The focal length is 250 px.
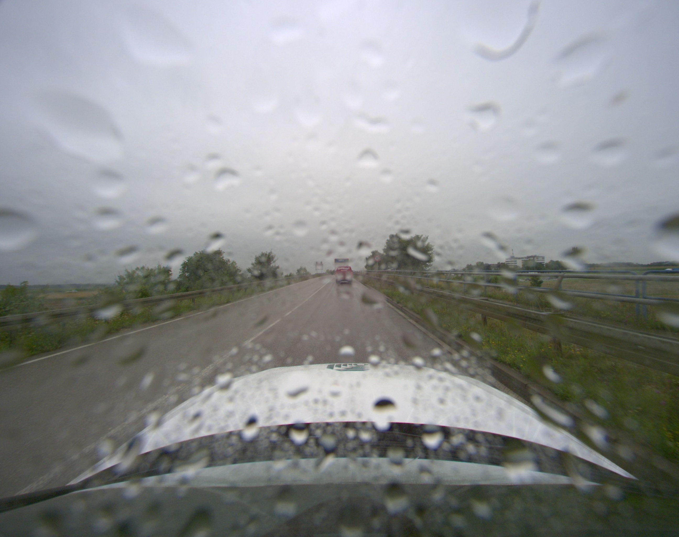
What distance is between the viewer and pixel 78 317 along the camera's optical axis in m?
6.41

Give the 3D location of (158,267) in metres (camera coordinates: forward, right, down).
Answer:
(17.12, -12.54, 0.02)

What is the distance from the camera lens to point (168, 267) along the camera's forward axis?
17.6 m

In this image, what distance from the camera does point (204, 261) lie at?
21.1 m

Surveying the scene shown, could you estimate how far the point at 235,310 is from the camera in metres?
10.1

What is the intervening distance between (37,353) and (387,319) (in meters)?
7.81

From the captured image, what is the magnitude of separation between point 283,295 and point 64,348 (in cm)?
1025

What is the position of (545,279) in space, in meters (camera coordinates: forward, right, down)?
(71.55, 56.72, 3.61)

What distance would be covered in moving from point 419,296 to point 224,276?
16.5 metres

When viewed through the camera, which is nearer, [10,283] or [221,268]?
[10,283]

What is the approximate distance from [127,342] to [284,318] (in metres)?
3.74

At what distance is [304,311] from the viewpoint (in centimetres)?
934

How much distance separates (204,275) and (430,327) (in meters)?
19.7

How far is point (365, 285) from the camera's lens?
22.9m

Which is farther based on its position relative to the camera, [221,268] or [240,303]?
[221,268]

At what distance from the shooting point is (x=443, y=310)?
7604mm

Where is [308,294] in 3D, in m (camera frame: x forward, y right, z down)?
(15.70, -2.23, 1.69)

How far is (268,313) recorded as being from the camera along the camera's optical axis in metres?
9.20

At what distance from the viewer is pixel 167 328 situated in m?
7.06

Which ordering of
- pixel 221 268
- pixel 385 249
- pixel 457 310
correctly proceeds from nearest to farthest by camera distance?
1. pixel 457 310
2. pixel 221 268
3. pixel 385 249

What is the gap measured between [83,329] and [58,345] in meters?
1.28

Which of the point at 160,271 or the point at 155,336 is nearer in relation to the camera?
the point at 155,336

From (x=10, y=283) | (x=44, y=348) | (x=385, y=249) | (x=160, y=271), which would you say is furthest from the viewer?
(x=385, y=249)
